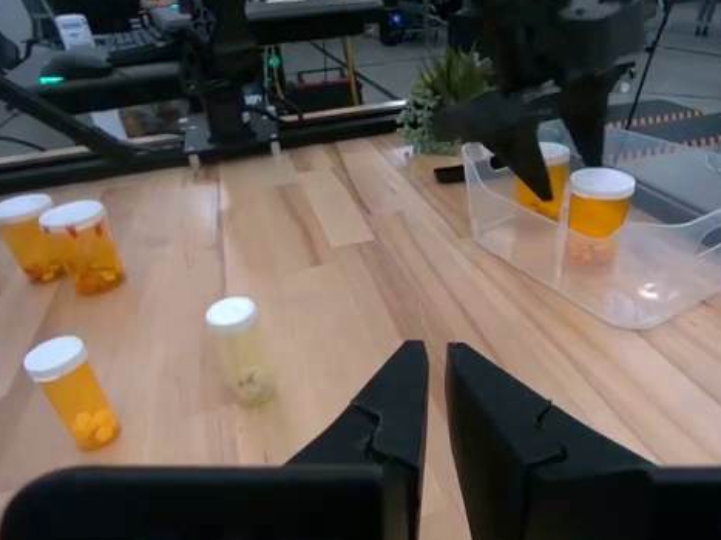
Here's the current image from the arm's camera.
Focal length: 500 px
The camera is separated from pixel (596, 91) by thirty-seven centimetres.
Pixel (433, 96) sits sixty-four centimetres from the camera.
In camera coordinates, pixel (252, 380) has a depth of thirty centimetres.
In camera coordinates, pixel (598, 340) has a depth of thirty-two centimetres.
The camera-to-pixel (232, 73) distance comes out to sixty-four centimetres.
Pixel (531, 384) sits twenty-nine centimetres from the camera.
